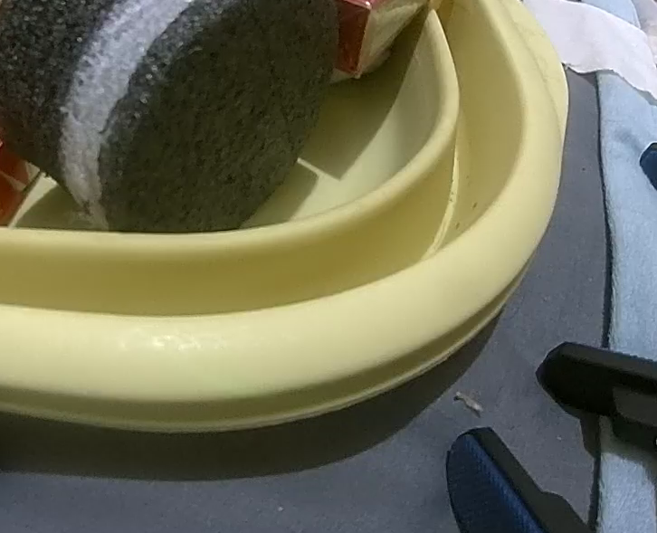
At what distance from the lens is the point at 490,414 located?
0.412 ft

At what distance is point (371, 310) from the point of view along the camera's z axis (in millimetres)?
79

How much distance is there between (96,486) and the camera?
98mm

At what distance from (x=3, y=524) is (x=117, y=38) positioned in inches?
3.74

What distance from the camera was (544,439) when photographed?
0.124 m

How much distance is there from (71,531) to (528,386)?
0.361ft

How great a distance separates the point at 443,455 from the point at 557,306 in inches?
2.23

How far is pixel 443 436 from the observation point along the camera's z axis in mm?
121

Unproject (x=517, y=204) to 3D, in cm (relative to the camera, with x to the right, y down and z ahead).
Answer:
(3.5, -1.1, 9.8)

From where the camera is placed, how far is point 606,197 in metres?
0.178

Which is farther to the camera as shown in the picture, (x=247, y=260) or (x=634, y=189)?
(x=634, y=189)

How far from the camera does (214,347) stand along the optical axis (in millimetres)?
71

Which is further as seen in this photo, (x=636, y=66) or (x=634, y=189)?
(x=636, y=66)

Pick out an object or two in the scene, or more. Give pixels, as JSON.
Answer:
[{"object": "pale yellow basin", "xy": [126, 314]}, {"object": "white band", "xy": [109, 66]}]

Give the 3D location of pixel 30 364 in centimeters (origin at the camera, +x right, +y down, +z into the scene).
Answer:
(-3.9, 1.3, 6.5)

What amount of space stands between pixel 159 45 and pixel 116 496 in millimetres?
85

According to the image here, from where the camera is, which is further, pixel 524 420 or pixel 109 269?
pixel 524 420

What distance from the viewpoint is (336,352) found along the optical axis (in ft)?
0.246
